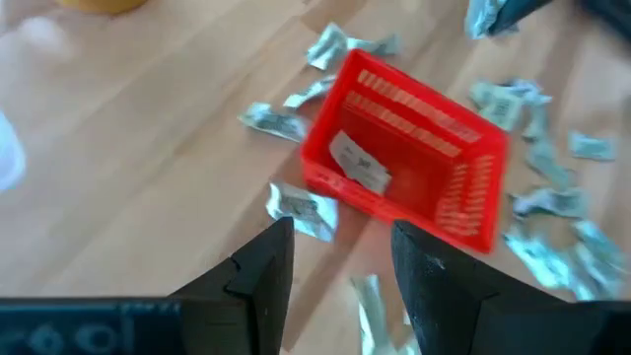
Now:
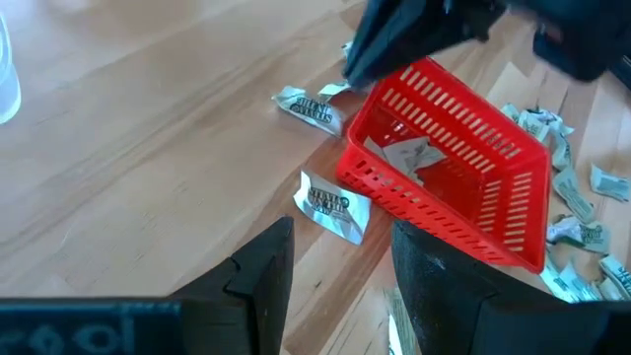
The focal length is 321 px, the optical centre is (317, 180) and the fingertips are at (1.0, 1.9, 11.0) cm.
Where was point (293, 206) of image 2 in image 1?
[267, 215]
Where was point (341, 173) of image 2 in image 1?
[307, 179]
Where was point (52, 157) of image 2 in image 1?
[56, 204]
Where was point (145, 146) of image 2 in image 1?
[133, 179]
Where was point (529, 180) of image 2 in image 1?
[490, 164]
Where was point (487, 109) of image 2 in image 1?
[444, 102]
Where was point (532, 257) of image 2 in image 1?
[485, 239]
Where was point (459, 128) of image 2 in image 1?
[422, 120]
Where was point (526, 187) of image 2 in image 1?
[487, 170]
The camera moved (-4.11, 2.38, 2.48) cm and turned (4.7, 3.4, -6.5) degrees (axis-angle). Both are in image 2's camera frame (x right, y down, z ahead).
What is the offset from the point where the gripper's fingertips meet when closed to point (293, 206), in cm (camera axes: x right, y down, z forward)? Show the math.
Same point in image 1: (267, 215)
Lens distortion: small
Without the rotation = (267, 215) rotated by (-4.7, -3.4, 6.5) degrees = (241, 235)
Disparity in x = 241 - 293 = -52 px
Pixels from centre = 241 - 317 = -76 px
Depth = (focal length * move right - pixels from centre * move ahead) / disparity = (321 * (-4.11) - (-76) * 2.48) / (-52) = (-1319.31 - (-188.48)) / (-52) = -1130.83 / (-52) = 21.7 cm
Right of the camera = (x - centre x) * depth / focal length = (293 - 317) * 21.7 / 321 = -1.6 cm
Down from the camera = (y - centre y) * depth / focal length = (206 - 180) * 21.7 / 321 = 1.8 cm
Offset = (right, down, depth) - fingertips = (-1.6, 1.8, 21.7) - (1.0, 1.9, 11.0) = (-2.6, -0.1, 10.7) cm
Is that point where the fingertips would close? no
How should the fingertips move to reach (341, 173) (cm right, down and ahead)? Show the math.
Same point in image 1: (307, 179)
Lens distortion: small
Without the rotation = (307, 179) rotated by (-4.7, -3.4, 6.5) degrees = (287, 203)
Disparity in x = 287 - 341 = -54 px
Pixels from centre = 287 - 317 = -30 px
Depth = (focal length * move right - pixels from centre * move ahead) / disparity = (321 * (-4.11) - (-30) * 2.48) / (-54) = (-1319.31 - (-74.4)) / (-54) = -1244.91 / (-54) = 23.1 cm
Right of the camera = (x - centre x) * depth / focal length = (341 - 317) * 23.1 / 321 = 1.7 cm
Down from the camera = (y - centre y) * depth / focal length = (173 - 180) * 23.1 / 321 = -0.5 cm
Offset = (right, down, depth) - fingertips = (1.7, -0.5, 23.1) - (1.0, 1.9, 11.0) = (0.7, -2.4, 12.1) cm
Is that point where the fingertips would close? no
